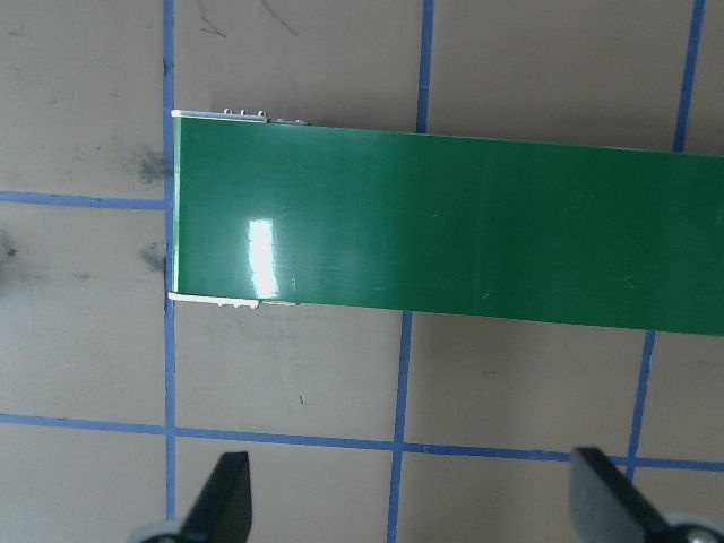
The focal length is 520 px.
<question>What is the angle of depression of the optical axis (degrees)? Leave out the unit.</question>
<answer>81</answer>
